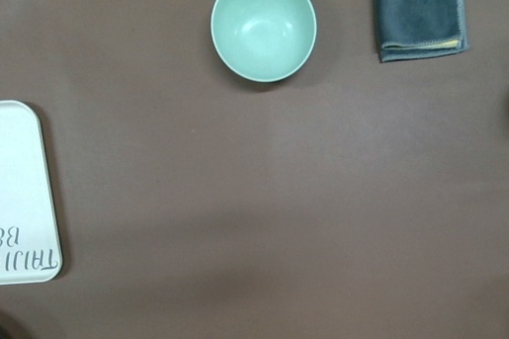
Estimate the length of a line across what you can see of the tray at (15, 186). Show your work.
Real size ≈ 26.8 cm
Edges: (22, 103), (22, 283)
Apparent size = 283 - 103 = 180 px
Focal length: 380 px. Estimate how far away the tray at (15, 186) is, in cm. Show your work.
Depth = focal length × real size / apparent size = 380 × 26.8 / 180 = 56.6 cm
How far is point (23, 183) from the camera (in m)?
0.561
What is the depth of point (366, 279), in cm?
59.2
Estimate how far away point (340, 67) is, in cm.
54.5
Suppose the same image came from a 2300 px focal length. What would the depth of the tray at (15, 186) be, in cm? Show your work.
Depth = focal length × real size / apparent size = 2300 × 26.8 / 180 = 342.4 cm
